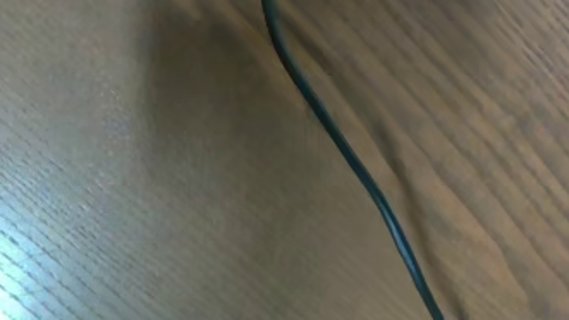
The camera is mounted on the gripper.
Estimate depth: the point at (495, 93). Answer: Estimated at 29.8 centimeters.
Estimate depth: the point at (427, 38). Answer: Estimated at 28.5 centimeters.
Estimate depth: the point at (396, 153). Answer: Estimated at 28.3 centimeters.
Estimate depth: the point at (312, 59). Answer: Estimated at 26.8 centimeters.
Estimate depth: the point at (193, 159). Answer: Estimated at 25.4 centimeters.
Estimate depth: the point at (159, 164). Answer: Estimated at 24.9 centimeters.
